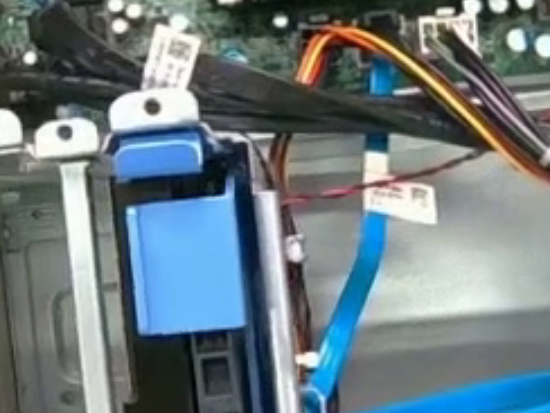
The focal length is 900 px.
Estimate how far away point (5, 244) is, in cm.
33.6
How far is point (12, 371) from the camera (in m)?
0.331
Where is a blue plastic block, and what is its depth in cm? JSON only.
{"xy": [185, 267], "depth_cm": 17.7}
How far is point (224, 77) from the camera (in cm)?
24.8
